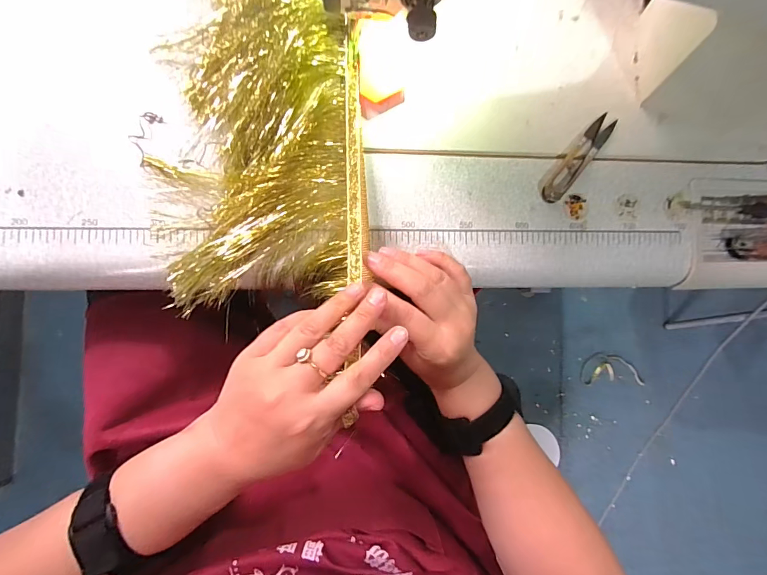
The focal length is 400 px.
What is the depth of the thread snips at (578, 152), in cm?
35.6
